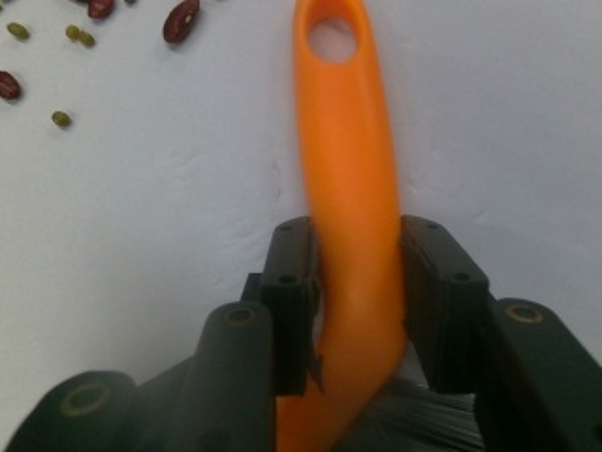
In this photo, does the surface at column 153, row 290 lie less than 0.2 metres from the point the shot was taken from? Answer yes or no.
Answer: Yes.
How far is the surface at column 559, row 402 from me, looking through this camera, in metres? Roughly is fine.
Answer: The camera is 0.05 metres from the surface at column 559, row 402.
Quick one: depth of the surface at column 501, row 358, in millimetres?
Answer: Its depth is about 60 millimetres.
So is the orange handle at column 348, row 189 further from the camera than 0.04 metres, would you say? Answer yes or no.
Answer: Yes.
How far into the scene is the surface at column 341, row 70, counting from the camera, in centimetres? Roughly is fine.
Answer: Estimated at 10 centimetres.
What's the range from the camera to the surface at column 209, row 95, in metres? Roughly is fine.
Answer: 0.13 metres.
